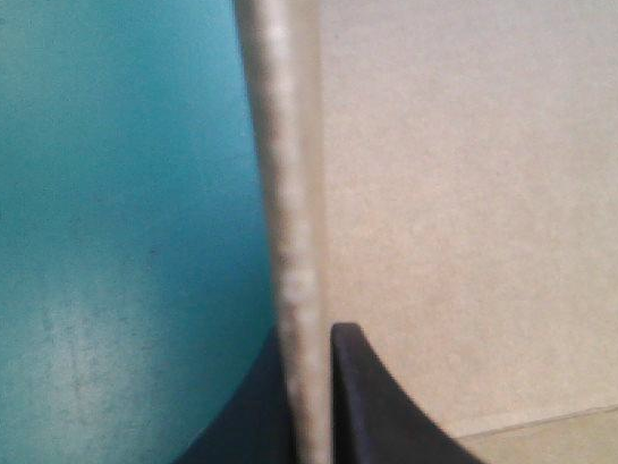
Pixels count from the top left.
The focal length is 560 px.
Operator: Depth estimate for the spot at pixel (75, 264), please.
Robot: ~11.4 inches
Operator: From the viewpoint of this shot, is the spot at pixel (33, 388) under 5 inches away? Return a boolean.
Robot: false
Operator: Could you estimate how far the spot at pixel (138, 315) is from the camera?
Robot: ~11.4 inches
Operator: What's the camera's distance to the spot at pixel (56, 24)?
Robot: ~11.4 inches
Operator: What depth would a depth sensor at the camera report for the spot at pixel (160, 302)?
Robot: ~11.4 inches
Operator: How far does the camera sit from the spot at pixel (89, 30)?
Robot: ~11.4 inches
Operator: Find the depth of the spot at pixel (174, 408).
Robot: ~11.3 inches
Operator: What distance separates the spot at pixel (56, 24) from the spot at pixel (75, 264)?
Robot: ~4.9 inches
